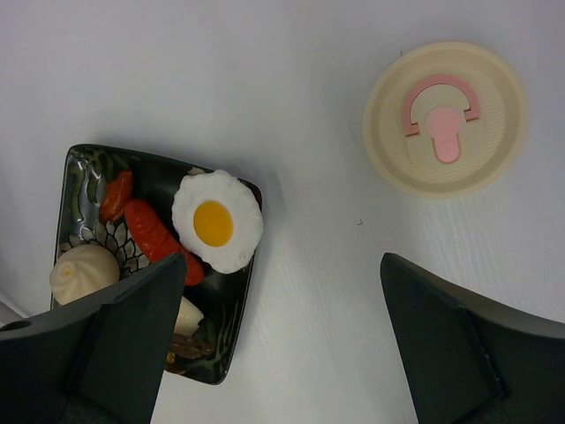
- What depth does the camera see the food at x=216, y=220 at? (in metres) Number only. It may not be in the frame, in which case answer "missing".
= 0.289
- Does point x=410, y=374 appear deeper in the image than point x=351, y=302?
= Nope.
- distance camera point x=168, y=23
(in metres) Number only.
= 0.305
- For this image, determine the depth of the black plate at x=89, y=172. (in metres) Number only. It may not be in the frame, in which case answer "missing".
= 0.314
